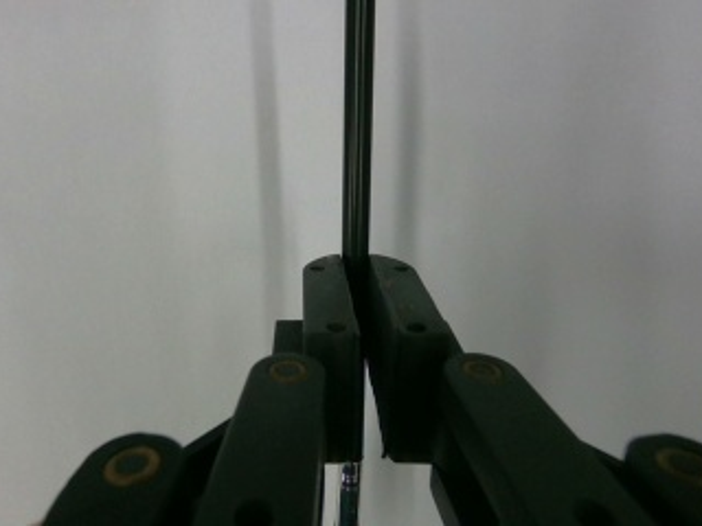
- Work out how far the thin black rigid rod seen at (356, 132) is from the camera's viewpoint. (Unit: centimeters) A rough figure will do. Leave out the unit.
= 9
- Which is the more faraway one, pixel (442, 84) or pixel (363, 126)?
= pixel (442, 84)
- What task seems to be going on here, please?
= Apparently gripping a thin black rod
- I'd like the distance from the camera to pixel (44, 101). (Unit: centimeters) A rough figure will do. Leave out the unit.
= 14
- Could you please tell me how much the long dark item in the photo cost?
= I'm sorry, but its price can't be told from the photo.
- Which sits closer to the camera, pixel (363, 178) or pixel (411, 382), in this frame?
= pixel (411, 382)
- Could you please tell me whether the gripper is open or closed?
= The gripper's jaws are closed, or very nearly so.
